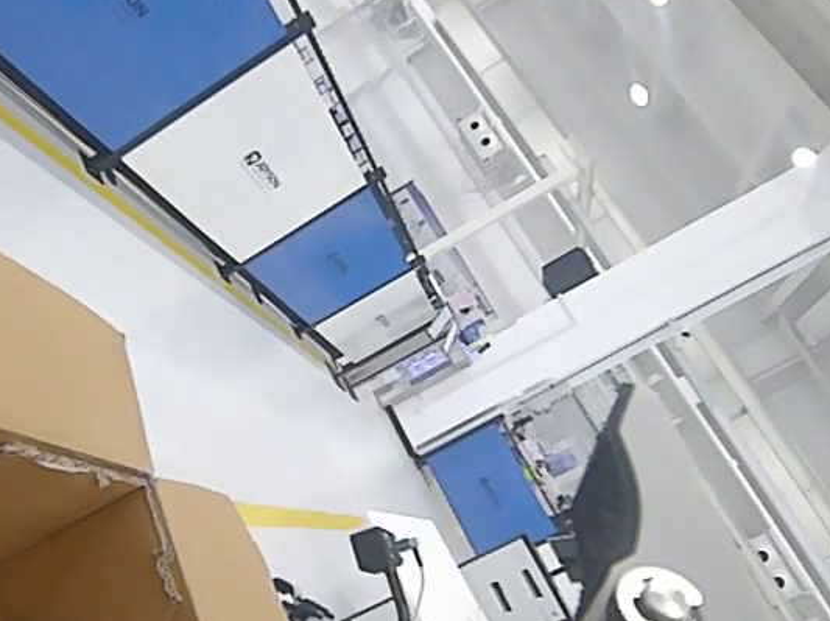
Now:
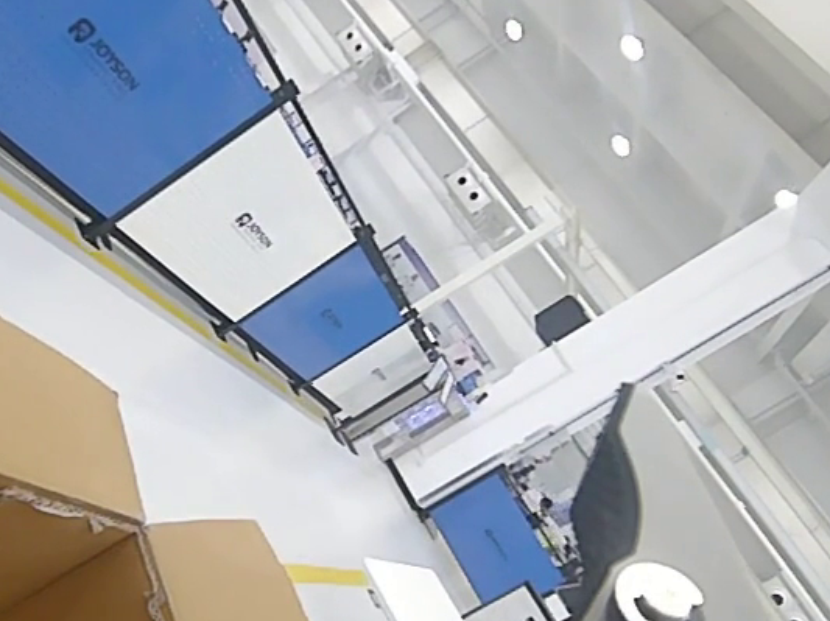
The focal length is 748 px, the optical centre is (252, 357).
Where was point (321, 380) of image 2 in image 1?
[324, 325]
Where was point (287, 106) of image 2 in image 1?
[301, 40]
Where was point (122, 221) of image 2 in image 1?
[127, 155]
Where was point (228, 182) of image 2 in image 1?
[237, 118]
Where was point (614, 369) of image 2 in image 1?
[618, 323]
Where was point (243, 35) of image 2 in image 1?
out of view
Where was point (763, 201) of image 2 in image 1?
[781, 158]
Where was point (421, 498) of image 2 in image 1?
[419, 445]
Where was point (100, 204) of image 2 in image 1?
[105, 137]
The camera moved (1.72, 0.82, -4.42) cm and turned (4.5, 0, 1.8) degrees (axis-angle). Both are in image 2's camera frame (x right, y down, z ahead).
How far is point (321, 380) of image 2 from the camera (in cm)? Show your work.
In image 1: (324, 325)
Lens distortion: small
Without the rotation = (324, 325) rotated by (-4.5, 0, -1.8) degrees = (324, 382)
Parallax in x = 324 - 321 = 3 px, too small to triangulate
Estimated depth ≈ 608.5 cm
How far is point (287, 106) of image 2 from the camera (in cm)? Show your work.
In image 1: (301, 40)
Lens distortion: small
Without the rotation = (301, 40) rotated by (-4.5, 0, -1.8) degrees = (291, 106)
Parallax in x = 291 - 287 = 4 px, too small to triangulate
Estimated depth ≈ 346.4 cm
